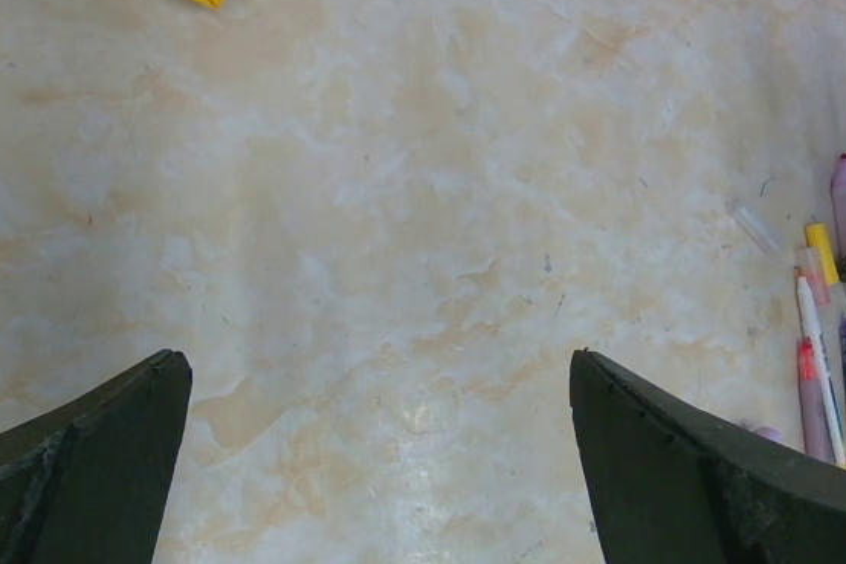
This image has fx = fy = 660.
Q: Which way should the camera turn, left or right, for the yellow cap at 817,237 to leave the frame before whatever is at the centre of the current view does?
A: Left.
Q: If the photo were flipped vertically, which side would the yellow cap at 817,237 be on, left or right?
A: Right.
